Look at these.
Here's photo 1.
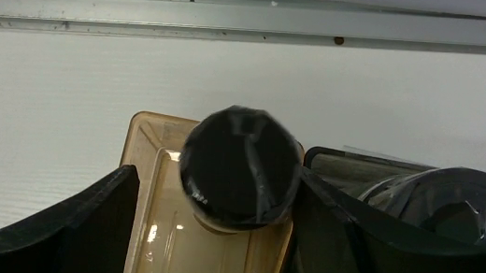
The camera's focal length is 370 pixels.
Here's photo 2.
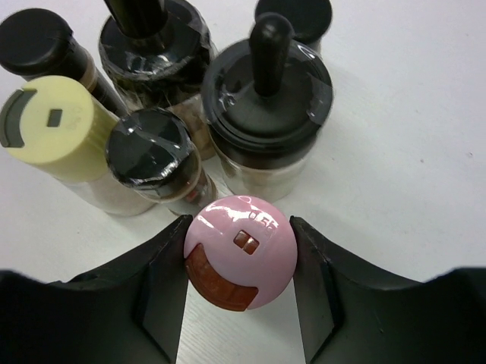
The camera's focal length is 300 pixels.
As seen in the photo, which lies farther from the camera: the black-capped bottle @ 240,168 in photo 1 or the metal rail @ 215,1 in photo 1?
metal rail
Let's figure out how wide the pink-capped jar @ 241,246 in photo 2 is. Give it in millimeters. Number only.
45
